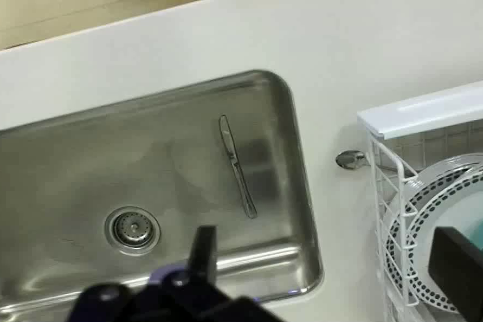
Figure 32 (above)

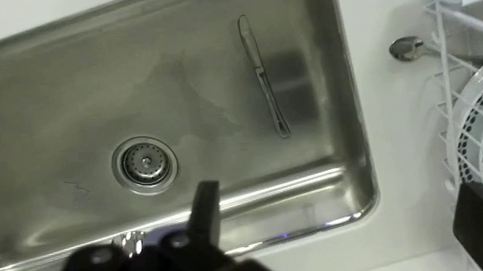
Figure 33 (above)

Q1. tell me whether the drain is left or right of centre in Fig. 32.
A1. left

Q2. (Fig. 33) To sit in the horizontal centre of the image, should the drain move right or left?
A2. right

